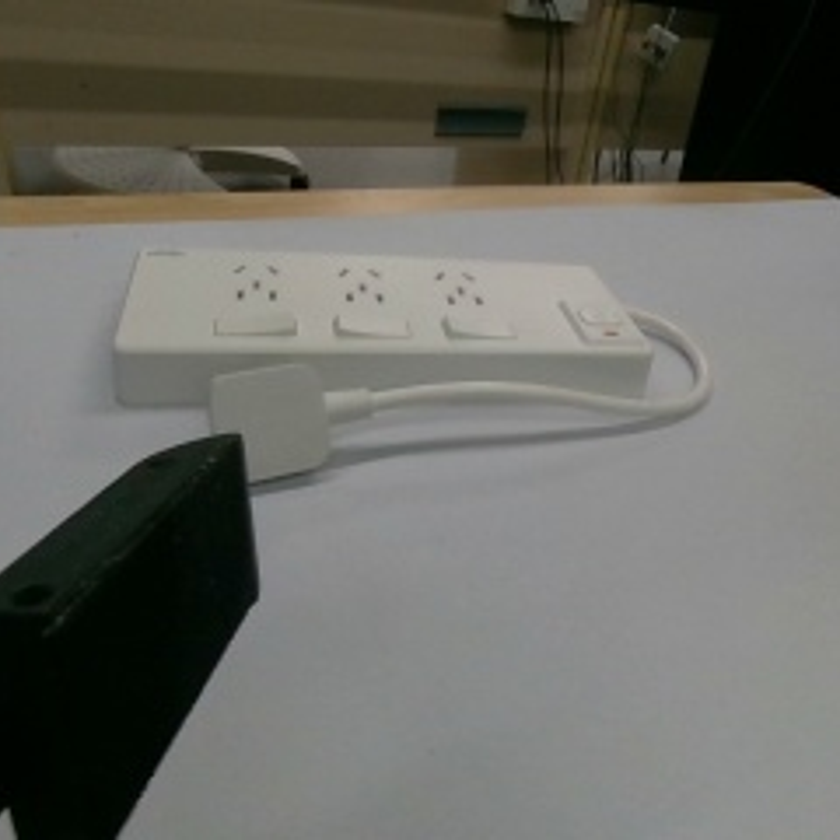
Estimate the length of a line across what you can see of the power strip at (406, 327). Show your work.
Actual size ≈ 21.0 cm
Edge pixels: (120, 327), (635, 327)
Apparent size = 635 - 120 = 515 px
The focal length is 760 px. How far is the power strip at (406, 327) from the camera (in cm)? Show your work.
Depth = focal length × actual size / apparent size = 760 × 21.0 / 515 = 31.0 cm
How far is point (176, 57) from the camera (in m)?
1.298
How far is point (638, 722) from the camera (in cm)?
20.6
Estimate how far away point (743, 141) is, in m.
1.527
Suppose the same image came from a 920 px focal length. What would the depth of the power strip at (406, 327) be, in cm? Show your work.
Depth = focal length × actual size / apparent size = 920 × 21.0 / 515 = 37.5 cm
